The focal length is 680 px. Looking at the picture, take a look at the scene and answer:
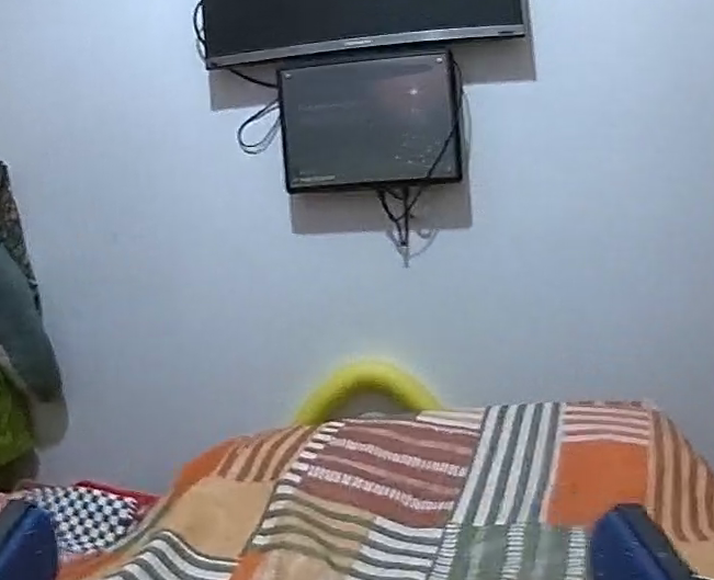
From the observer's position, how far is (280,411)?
5.404ft

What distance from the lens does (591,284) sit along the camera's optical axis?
1.46 meters

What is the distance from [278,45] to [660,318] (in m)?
1.05

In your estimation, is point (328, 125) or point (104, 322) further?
point (104, 322)

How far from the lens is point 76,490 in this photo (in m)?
1.05

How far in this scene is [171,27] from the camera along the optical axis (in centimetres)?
155.1

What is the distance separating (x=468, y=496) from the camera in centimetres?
73.3

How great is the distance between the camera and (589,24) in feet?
4.50

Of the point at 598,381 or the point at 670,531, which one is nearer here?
the point at 670,531

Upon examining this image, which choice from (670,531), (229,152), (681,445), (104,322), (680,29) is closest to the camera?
(670,531)

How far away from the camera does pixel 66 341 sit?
5.689 feet

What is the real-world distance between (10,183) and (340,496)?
1.45 metres

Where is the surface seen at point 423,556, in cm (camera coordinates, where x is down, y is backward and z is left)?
(27.0, -65.1, -7.0)

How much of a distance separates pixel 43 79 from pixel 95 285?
58.7 cm

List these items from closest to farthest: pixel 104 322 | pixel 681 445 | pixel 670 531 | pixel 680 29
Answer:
pixel 670 531 < pixel 681 445 < pixel 680 29 < pixel 104 322

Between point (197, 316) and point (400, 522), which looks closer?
point (400, 522)

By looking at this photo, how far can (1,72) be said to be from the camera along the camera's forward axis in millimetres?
1654

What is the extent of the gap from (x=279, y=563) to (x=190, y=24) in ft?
4.40

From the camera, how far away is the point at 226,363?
1.66 m

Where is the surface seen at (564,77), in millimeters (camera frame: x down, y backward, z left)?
(-472, -1403, -459)

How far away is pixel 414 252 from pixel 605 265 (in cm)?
43.6

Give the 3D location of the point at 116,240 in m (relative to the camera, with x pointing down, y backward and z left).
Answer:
(-0.131, -1.661, 0.612)

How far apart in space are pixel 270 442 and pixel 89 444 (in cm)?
117.1
